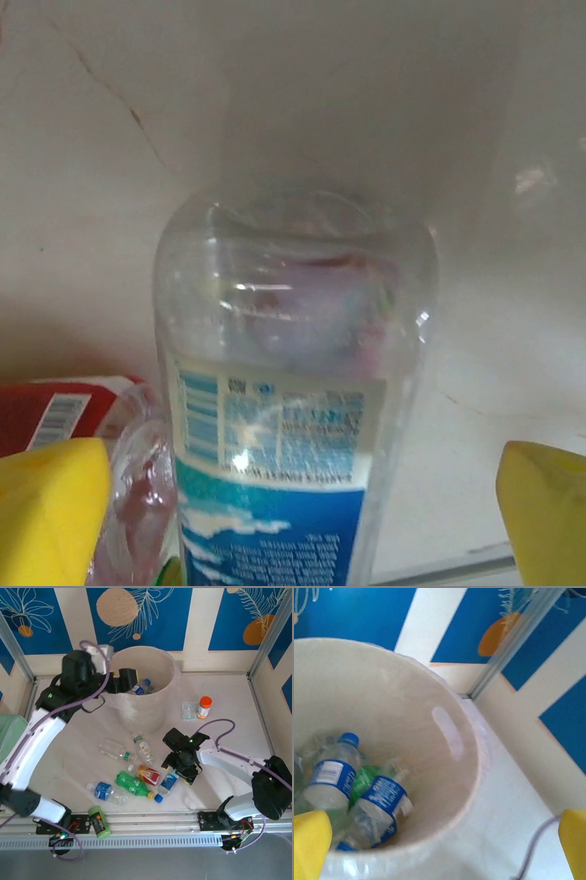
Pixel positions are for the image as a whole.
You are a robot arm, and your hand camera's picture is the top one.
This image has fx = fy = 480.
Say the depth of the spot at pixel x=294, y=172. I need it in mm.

Approximately 117 millimeters.

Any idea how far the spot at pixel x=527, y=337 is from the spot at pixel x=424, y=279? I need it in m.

It's about 0.034 meters.

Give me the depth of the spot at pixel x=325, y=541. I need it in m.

Maybe 0.103 meters.

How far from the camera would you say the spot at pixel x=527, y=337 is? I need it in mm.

I'd estimate 131 millimeters.

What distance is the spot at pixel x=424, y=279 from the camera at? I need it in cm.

Its depth is about 12.6 centimeters.

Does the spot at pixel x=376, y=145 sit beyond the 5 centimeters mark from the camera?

yes

